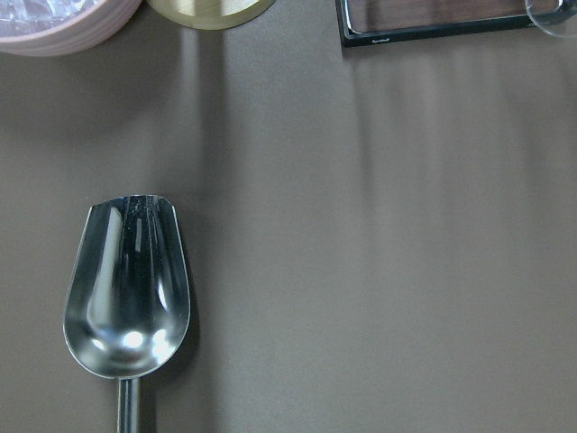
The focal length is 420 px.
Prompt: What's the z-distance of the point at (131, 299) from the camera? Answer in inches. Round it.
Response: Roughly 13 inches

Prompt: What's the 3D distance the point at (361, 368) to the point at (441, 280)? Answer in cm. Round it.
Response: Roughly 11 centimeters

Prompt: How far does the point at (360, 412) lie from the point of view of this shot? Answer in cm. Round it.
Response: Roughly 36 centimeters

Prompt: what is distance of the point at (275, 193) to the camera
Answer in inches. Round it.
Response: Roughly 15 inches

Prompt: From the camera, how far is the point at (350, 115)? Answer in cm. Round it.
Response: Roughly 38 centimeters

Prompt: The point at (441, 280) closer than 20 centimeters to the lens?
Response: No

